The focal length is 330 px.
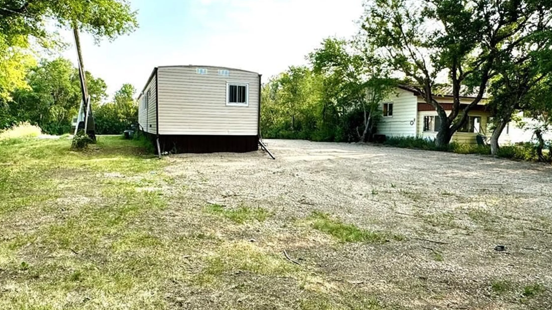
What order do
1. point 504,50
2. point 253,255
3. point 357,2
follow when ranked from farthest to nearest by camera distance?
point 357,2
point 504,50
point 253,255

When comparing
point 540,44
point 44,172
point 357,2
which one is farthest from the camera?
point 357,2

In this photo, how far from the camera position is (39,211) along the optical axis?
4442 millimetres

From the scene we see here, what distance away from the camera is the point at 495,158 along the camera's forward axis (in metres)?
12.9

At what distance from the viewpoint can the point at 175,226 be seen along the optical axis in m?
4.00

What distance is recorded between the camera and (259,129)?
1164 centimetres

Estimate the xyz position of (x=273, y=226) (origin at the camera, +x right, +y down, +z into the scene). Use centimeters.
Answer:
(-3, 81, 415)

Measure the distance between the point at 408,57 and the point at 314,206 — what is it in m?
14.9

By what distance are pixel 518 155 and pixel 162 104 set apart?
12827mm

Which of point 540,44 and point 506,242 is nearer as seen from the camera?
point 506,242

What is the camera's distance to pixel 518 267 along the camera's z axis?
3.17m

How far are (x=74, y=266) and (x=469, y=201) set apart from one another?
5617mm

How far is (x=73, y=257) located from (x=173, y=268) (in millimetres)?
959

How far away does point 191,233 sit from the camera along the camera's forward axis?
3819 mm

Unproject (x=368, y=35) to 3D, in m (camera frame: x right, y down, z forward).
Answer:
(5.17, -6.81, 18.17)

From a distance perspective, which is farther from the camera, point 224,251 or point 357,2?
point 357,2

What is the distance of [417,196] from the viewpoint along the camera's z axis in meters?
6.01

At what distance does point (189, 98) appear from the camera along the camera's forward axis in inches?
424

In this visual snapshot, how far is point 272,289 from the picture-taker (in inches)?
104

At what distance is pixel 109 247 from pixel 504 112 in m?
14.6

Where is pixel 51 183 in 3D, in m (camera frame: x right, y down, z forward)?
(-4.11, 0.48, 6.11)

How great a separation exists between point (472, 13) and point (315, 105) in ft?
35.9

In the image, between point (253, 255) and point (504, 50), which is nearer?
point (253, 255)
